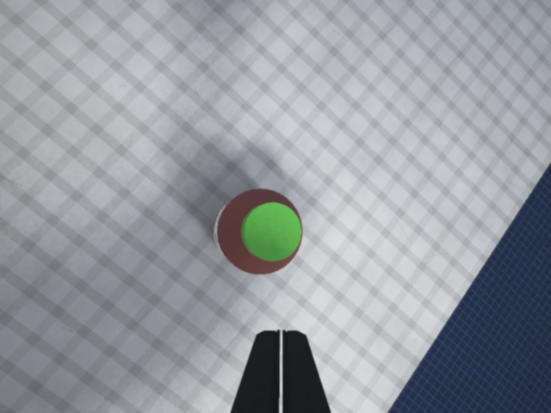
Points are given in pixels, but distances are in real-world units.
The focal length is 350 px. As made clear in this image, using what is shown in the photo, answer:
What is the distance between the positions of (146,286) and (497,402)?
146.5 cm

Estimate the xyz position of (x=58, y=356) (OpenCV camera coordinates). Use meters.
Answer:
(-0.158, 0.109, 0.250)

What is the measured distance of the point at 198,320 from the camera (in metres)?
0.273

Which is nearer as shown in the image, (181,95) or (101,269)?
(101,269)

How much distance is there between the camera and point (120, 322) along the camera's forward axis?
261 mm

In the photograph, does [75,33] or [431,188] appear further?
[431,188]

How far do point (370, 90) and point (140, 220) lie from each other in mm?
232

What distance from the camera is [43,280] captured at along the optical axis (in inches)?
9.91

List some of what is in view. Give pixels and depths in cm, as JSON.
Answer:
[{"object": "bottle", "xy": [258, 231], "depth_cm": 17.6}]

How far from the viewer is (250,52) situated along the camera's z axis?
29.7cm

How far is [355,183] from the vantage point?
31.0 cm

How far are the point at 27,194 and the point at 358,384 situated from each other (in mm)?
305

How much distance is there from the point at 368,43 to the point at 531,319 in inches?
56.05

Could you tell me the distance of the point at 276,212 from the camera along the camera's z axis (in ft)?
0.585

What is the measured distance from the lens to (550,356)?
4.259 ft

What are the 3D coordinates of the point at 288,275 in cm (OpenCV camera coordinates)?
(1.1, 5.9, 29.1)

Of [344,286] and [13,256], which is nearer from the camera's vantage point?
[13,256]

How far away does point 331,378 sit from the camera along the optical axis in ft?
0.963
